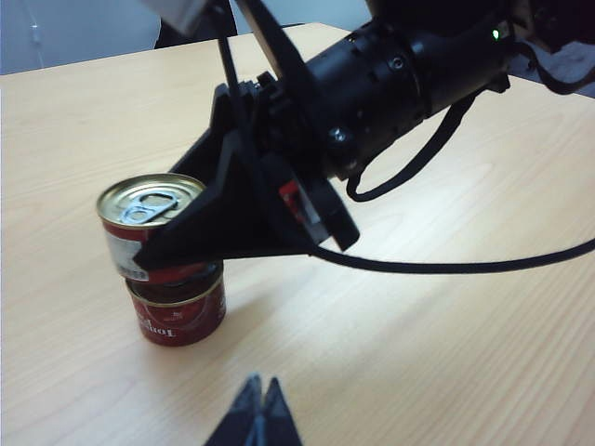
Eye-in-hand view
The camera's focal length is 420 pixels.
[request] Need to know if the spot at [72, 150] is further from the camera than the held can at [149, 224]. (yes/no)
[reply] yes
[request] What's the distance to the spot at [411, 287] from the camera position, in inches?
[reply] 11.7 inches
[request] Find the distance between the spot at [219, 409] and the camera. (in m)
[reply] 0.221 metres
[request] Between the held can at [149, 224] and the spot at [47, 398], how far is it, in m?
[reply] 0.112 metres
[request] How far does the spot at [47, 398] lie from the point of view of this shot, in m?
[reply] 0.222 metres
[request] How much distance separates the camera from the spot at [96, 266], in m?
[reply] 0.303 metres
